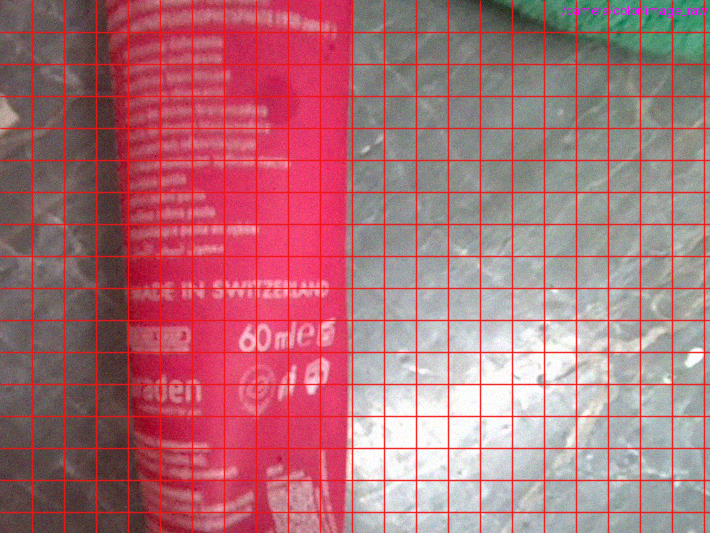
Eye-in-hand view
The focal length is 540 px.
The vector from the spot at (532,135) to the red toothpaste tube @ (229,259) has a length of 65 mm.
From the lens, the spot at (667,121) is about 117 mm away.
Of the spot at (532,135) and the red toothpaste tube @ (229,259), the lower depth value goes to the red toothpaste tube @ (229,259).
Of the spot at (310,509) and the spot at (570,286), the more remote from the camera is the spot at (570,286).
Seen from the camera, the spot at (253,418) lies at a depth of 73 mm.
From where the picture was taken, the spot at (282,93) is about 77 mm away.
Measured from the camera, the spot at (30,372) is 87 mm away.
